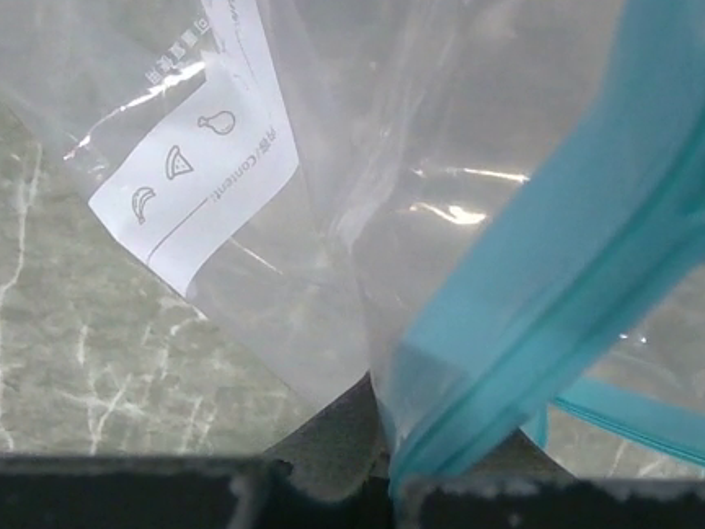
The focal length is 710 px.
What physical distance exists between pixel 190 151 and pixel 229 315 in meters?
0.083

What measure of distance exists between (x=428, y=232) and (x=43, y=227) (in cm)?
18.1

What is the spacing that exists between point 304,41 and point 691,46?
0.454 ft

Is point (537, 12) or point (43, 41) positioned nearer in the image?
point (537, 12)

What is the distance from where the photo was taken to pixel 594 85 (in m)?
0.243

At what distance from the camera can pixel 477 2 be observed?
0.790 ft

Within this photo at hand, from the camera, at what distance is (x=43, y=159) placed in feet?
1.070

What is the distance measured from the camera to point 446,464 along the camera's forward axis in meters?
0.078

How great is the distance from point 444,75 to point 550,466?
0.205 meters

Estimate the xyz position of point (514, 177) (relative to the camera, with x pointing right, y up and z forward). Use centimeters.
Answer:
(6.4, 3.4, 26.8)

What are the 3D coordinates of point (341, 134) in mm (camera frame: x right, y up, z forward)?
(-3, 51, 282)

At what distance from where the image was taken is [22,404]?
0.418m

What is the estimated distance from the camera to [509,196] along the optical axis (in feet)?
0.883

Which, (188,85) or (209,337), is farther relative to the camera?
(209,337)

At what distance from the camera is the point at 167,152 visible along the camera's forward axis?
12.06 inches

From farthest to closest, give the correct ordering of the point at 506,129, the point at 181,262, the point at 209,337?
1. the point at 209,337
2. the point at 181,262
3. the point at 506,129

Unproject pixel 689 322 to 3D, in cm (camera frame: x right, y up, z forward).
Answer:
(14.3, -2.5, 28.2)

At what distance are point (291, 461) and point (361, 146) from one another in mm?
213

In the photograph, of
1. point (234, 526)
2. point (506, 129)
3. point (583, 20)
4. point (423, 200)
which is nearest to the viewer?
point (234, 526)

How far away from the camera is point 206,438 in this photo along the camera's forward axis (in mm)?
395

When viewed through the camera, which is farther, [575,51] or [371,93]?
[371,93]

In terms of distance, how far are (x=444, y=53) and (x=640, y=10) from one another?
70 mm

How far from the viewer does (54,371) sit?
39.8cm
